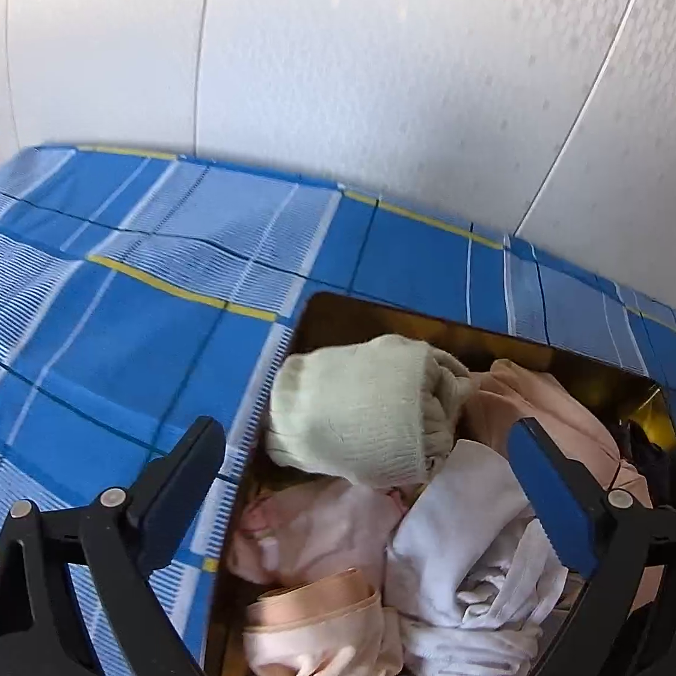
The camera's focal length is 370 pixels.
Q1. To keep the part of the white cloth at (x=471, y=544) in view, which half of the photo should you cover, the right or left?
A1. left

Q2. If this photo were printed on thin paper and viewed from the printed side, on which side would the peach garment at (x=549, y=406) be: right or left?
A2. right

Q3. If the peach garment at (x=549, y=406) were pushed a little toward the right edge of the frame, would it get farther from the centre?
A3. yes

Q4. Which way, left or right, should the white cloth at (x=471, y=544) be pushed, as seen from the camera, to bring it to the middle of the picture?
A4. left

